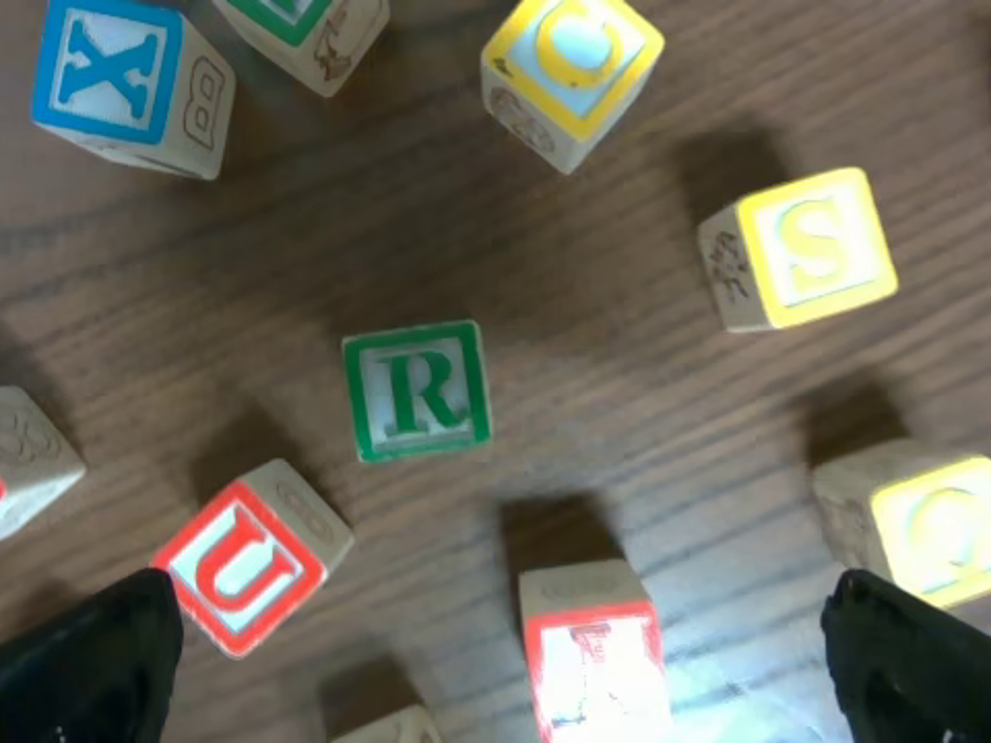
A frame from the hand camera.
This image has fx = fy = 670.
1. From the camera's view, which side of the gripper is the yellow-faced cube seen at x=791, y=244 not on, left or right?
left
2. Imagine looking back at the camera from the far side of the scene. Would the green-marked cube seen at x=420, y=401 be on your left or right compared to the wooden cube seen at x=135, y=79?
left
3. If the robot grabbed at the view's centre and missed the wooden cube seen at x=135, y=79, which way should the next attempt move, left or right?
left
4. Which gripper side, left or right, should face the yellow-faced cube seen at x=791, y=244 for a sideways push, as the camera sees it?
right
